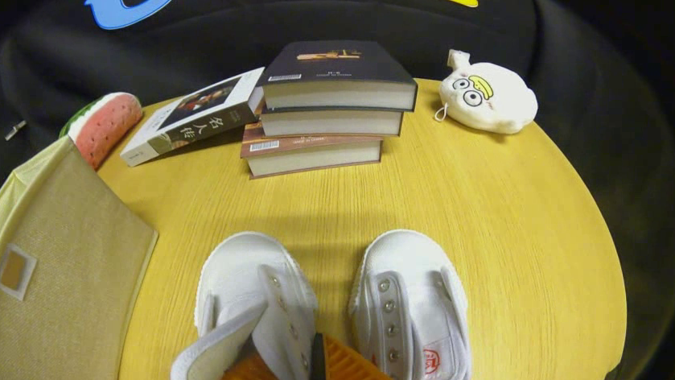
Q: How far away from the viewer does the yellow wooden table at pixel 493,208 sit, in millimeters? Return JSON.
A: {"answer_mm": 293}
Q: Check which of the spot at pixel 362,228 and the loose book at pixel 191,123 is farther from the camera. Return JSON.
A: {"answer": "loose book at pixel 191,123"}
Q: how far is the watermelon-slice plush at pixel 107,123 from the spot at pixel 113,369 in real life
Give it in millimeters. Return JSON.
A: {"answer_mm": 527}
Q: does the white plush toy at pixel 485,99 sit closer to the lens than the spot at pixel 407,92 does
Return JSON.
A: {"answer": false}
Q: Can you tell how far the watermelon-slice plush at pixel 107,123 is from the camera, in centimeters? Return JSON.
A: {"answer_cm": 38.4}
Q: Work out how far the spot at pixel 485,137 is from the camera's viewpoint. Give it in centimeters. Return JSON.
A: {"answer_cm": 40.9}
